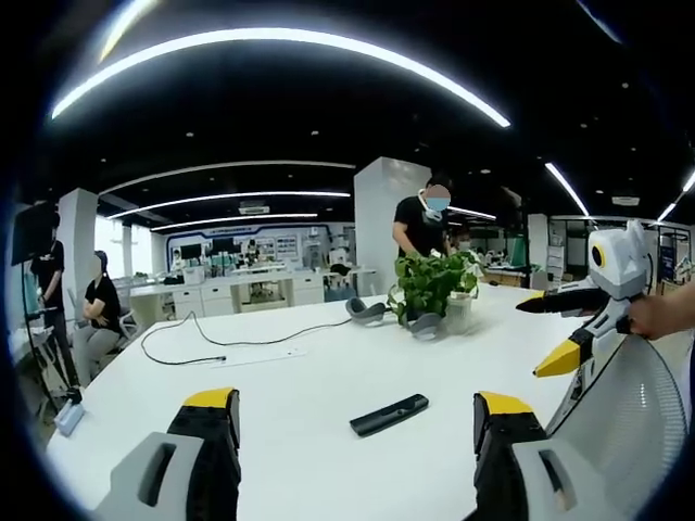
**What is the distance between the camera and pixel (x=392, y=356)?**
Its depth is about 0.59 m.

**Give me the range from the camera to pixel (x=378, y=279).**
3.45 m from the camera.

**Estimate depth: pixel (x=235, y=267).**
It's about 4.84 m away.

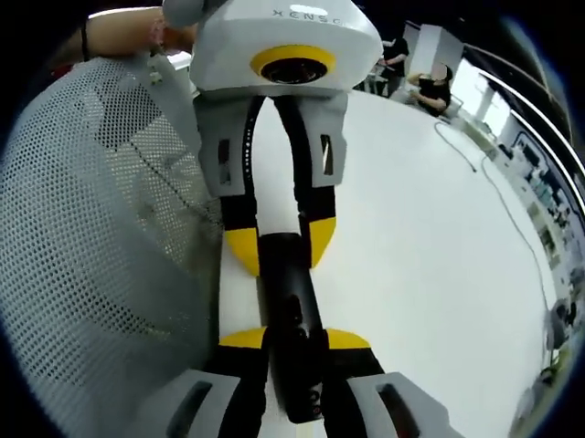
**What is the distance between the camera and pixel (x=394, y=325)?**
Its depth is about 0.14 m.

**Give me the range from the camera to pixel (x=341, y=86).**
0.07 m from the camera.

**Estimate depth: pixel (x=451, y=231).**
It's about 0.20 m away.

